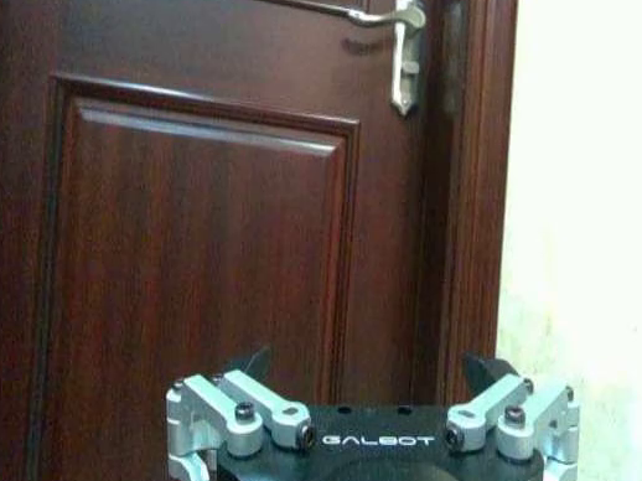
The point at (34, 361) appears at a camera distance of 23.5 inches.
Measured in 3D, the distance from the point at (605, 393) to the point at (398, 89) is 18.1 inches.
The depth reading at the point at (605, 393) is 22.2 inches.
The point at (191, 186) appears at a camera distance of 24.1 inches.
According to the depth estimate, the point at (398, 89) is 24.6 inches from the camera.
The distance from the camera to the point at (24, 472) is 23.7 inches.
